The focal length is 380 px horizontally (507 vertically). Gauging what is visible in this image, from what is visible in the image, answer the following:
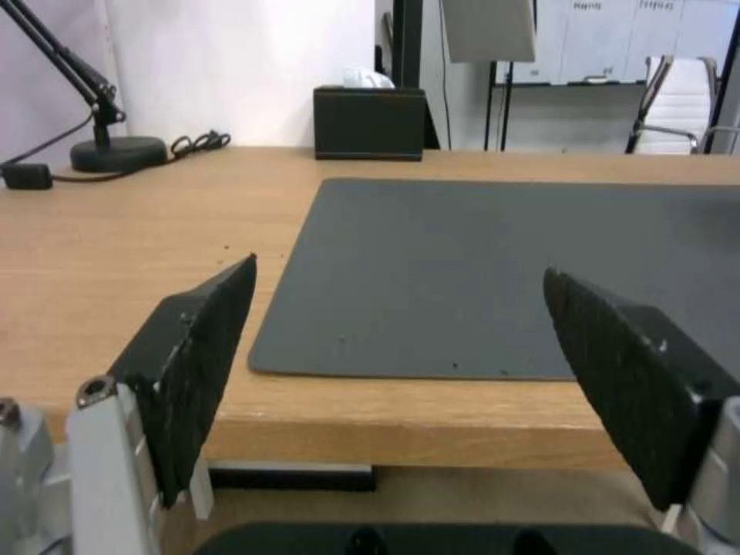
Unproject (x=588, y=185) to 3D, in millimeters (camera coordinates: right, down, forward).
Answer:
(331, -105, 560)

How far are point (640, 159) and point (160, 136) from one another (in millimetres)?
1000

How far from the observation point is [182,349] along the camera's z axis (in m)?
0.083

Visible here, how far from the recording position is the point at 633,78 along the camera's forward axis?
256.3cm

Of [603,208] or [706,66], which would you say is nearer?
[603,208]

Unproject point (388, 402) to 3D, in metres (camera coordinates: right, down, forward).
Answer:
(0.011, 0.049, 0.198)

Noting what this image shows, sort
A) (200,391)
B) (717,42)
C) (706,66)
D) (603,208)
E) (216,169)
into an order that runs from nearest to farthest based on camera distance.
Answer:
(200,391) < (603,208) < (216,169) < (706,66) < (717,42)

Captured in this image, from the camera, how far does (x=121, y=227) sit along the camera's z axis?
0.405 metres

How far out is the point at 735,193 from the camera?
20.90 inches

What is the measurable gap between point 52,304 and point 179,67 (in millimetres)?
615

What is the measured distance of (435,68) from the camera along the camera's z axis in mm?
2695

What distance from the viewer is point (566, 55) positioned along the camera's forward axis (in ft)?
8.291

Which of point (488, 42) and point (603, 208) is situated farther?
point (488, 42)

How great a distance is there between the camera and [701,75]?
2170 millimetres

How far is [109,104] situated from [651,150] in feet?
8.123

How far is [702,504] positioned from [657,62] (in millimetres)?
2742

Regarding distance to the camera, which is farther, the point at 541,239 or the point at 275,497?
the point at 275,497

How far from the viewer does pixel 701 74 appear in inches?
85.42

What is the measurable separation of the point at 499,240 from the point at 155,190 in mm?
459

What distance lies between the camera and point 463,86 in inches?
108.53

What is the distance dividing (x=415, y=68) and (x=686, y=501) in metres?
0.916

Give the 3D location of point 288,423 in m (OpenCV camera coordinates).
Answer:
(-0.041, 0.056, 0.191)

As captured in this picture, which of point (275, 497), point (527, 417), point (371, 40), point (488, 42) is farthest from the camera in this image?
point (488, 42)
